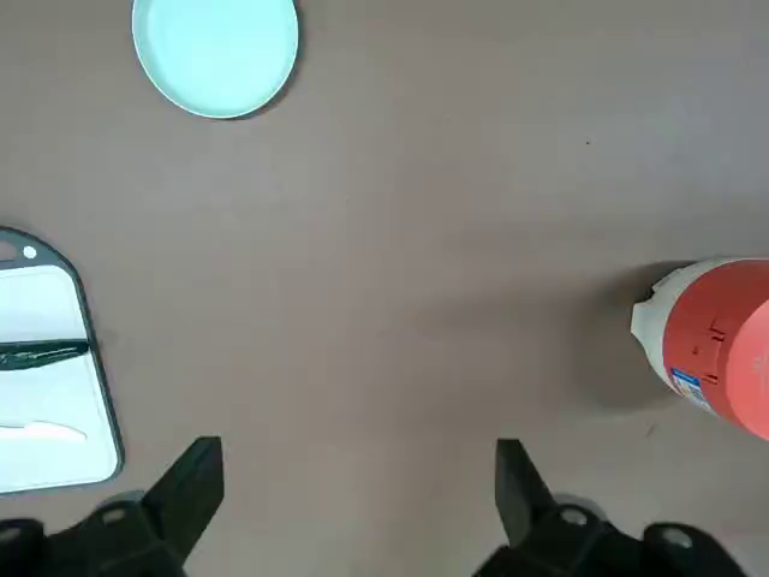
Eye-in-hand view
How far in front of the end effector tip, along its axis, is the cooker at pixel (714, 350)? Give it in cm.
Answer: Around 28.8 cm to go.
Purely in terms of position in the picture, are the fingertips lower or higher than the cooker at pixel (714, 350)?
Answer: The fingertips are lower in the picture.
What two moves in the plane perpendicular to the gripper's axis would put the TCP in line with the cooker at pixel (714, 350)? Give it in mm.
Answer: Move 316 mm right and 38 mm down.
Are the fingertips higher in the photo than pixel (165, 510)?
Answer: Yes.
